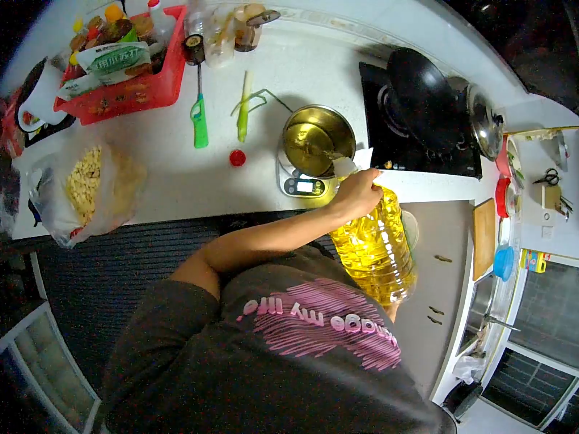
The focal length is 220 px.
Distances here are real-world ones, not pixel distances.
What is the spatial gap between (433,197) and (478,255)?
507mm

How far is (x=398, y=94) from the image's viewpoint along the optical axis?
2.066 ft

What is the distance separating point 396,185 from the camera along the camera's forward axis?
27.51 inches

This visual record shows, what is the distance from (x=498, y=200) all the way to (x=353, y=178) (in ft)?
4.31

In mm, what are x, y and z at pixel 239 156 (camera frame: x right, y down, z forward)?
(-129, -153, 541)

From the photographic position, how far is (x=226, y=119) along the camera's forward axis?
21.21 inches

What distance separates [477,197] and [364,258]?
92.8 centimetres

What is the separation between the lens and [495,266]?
91.9 centimetres

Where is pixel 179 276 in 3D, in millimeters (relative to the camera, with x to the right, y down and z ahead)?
(-148, 78, 263)

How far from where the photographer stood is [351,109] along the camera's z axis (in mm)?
638

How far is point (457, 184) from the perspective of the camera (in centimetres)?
77.3

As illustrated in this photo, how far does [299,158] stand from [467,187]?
837 mm

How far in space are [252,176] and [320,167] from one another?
183 millimetres

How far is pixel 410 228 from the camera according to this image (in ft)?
3.98

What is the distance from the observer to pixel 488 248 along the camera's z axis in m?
0.87

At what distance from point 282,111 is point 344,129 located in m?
0.19

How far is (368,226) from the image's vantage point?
0.44 meters

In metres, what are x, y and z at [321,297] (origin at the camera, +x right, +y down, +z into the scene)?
(0.036, 0.097, 0.252)
